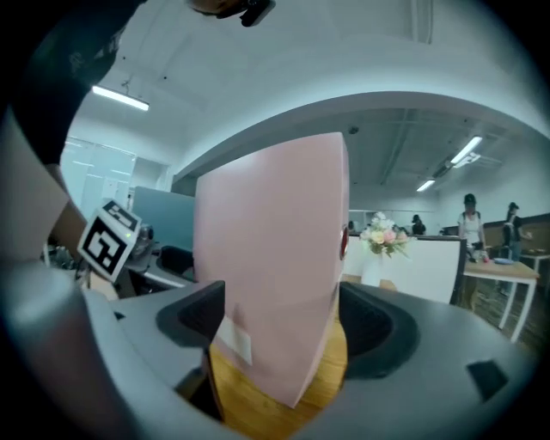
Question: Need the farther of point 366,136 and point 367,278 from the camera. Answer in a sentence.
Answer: Point 366,136 lies farther out.

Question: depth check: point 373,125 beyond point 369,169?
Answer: No

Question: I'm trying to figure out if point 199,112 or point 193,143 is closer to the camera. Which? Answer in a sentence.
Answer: It's point 199,112.

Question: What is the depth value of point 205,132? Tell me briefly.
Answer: 2.12 meters from the camera.

